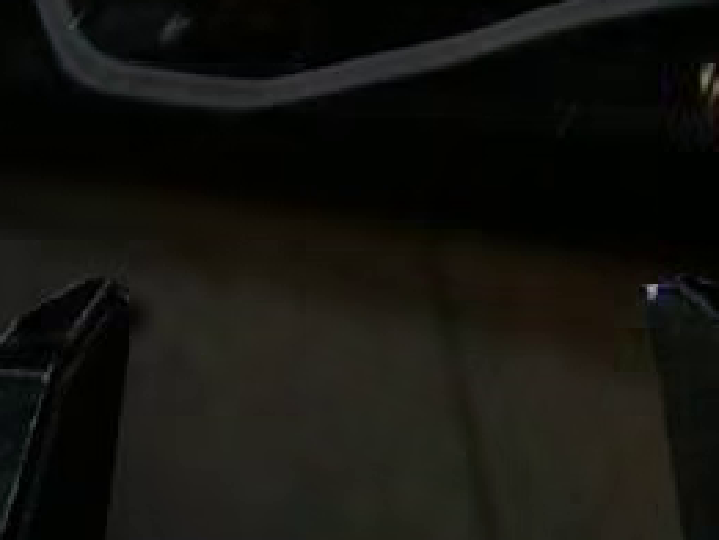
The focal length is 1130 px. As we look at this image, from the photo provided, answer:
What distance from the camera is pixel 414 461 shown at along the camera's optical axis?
0.521m

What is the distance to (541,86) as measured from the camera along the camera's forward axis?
0.347m

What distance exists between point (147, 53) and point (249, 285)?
11.5cm

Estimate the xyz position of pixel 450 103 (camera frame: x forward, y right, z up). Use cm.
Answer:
(36.4, 2.9, 5.5)

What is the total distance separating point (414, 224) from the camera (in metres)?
0.433

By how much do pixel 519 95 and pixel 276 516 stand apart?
343mm

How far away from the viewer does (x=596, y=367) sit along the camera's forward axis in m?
0.422

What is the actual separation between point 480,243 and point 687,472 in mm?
319

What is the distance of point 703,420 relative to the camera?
101 millimetres

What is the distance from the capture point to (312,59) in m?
0.413

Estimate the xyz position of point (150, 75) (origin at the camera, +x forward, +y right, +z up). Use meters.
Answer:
(0.441, -0.083, 0.078)

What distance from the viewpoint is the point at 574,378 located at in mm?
432

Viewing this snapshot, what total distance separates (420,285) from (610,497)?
4.44 inches

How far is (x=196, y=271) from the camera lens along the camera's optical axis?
0.533m

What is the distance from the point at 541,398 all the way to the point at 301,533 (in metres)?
0.215

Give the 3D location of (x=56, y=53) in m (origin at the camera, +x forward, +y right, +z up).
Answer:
(0.482, -0.133, 0.095)

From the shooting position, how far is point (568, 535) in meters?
0.485

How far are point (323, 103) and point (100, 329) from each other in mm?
308
